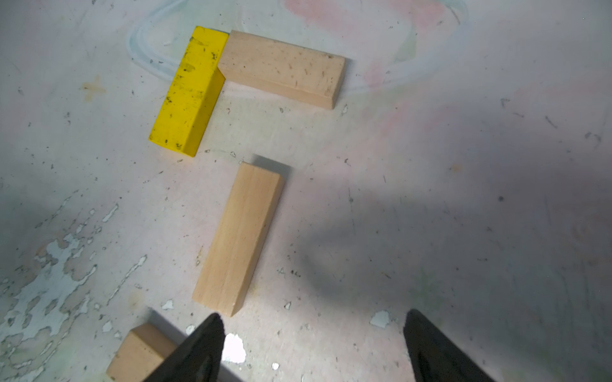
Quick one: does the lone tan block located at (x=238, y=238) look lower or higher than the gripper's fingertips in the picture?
Higher.
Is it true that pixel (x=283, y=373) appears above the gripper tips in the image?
No.
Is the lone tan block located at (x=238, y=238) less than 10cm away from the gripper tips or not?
Yes.
